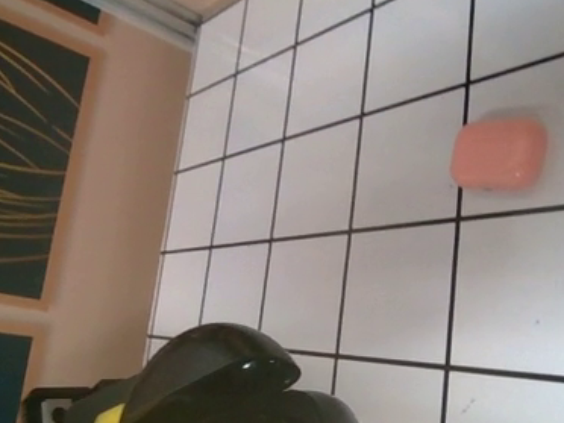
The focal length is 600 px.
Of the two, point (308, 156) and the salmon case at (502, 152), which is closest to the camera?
The salmon case at (502, 152).
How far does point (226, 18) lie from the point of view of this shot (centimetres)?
74.0 centimetres.
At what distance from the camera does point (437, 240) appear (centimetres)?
42.1 centimetres.
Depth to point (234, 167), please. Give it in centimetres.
64.2 centimetres.
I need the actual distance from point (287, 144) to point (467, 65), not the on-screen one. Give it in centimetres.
19.4 centimetres.
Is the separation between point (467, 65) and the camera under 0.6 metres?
Yep.
